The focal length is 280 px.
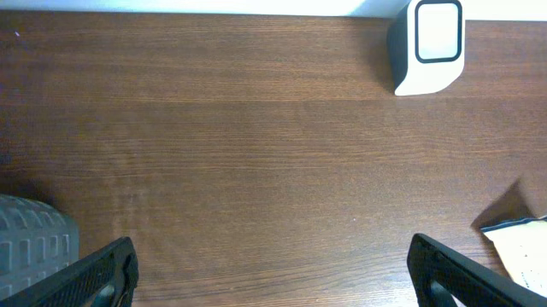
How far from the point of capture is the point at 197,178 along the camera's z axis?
1.297ft

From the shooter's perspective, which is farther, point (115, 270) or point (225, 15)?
point (225, 15)

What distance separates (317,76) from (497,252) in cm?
38.5

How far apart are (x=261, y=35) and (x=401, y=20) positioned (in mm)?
214

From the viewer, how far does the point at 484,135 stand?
449 mm

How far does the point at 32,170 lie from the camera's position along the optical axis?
0.377 metres

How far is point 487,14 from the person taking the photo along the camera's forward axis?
18.69 inches

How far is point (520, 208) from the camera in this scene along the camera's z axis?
0.432 m

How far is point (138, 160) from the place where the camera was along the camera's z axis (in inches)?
15.44

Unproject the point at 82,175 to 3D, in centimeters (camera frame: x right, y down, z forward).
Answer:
(-26.8, 2.9, 38.1)

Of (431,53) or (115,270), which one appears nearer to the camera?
(115,270)

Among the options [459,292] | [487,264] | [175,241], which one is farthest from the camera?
[487,264]

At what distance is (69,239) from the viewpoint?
0.342 m

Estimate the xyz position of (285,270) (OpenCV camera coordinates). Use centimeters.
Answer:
(1.3, 16.1, 38.3)

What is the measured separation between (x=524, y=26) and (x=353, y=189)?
1.463ft

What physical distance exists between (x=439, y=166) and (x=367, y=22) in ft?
0.872

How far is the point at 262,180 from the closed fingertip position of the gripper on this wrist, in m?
0.308

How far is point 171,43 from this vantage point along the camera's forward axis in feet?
1.407

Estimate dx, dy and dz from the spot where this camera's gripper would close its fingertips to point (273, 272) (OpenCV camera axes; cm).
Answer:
(-0.2, 12.9, 28.6)

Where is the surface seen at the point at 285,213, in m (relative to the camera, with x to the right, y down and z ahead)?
(0.013, 0.085, 0.397)

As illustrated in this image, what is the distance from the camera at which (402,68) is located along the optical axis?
0.414 metres

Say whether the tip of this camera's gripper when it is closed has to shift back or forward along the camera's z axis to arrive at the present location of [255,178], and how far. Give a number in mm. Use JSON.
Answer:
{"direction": "forward", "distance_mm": 307}

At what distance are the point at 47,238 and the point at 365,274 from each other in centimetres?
39.4

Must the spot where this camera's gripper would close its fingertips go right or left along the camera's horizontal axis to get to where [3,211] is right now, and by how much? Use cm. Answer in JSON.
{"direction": "left", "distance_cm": 25.1}

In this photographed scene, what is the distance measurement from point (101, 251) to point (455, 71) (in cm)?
46.8

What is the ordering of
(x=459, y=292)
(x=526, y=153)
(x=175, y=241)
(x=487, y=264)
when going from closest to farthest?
(x=459, y=292), (x=175, y=241), (x=487, y=264), (x=526, y=153)

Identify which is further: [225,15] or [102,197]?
[225,15]
